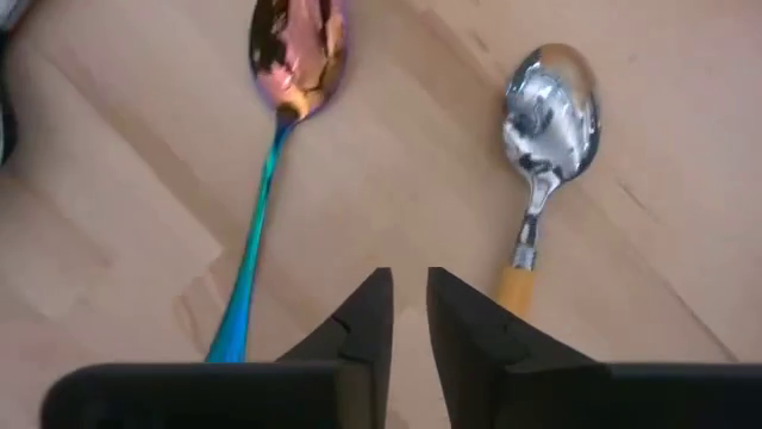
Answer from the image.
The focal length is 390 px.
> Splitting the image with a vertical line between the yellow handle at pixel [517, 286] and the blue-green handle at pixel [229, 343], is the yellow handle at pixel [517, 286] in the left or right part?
right
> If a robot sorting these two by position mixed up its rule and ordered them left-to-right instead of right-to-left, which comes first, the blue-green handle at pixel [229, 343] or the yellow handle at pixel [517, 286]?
the blue-green handle
